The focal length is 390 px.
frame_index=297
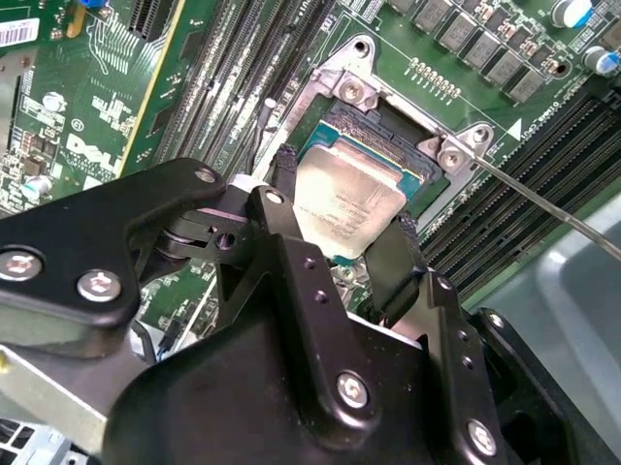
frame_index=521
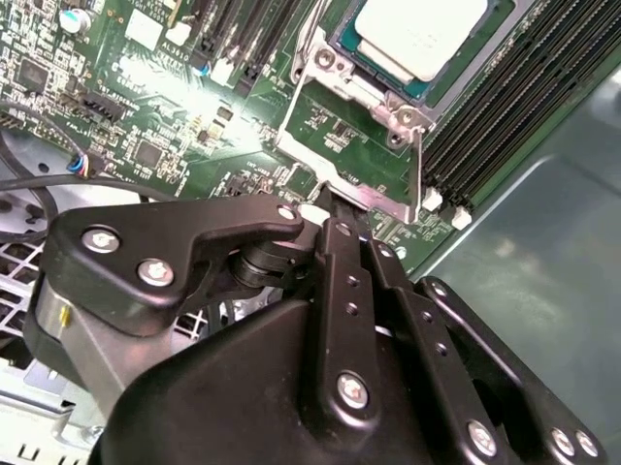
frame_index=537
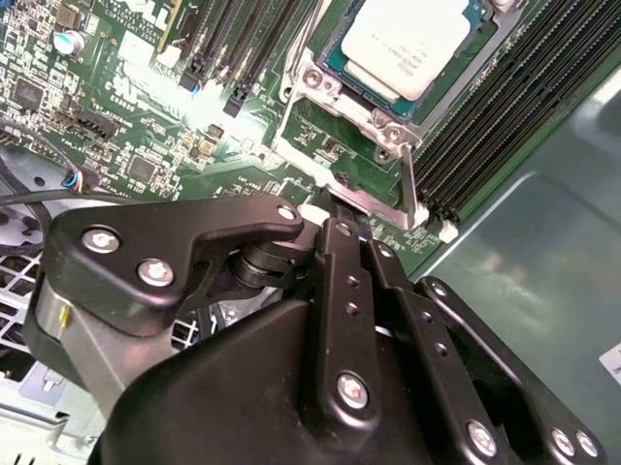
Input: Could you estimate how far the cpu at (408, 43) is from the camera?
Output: 16.1 cm.
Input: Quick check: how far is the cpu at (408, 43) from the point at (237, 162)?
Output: 9.7 cm.
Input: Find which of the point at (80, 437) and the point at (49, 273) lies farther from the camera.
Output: The point at (80, 437).
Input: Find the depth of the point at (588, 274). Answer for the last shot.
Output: 14.3 cm.
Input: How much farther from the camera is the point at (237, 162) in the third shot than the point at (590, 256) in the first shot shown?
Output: 4.0 cm.
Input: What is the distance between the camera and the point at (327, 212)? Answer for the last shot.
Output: 14.6 cm.
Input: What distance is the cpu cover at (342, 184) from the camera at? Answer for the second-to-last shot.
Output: 15.8 cm.
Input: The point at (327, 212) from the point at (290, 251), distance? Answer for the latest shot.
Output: 3.6 cm.
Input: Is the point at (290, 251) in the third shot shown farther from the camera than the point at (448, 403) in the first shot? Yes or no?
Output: Yes.
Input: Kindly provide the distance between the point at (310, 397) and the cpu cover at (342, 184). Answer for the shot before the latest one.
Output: 10.8 cm.
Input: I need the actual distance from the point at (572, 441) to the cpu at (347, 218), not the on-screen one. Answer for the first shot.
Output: 9.5 cm.
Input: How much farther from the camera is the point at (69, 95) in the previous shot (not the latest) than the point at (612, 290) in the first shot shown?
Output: 3.7 cm.
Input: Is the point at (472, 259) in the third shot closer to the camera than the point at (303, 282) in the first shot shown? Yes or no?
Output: No.
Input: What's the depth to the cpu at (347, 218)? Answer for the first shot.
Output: 15.0 cm.
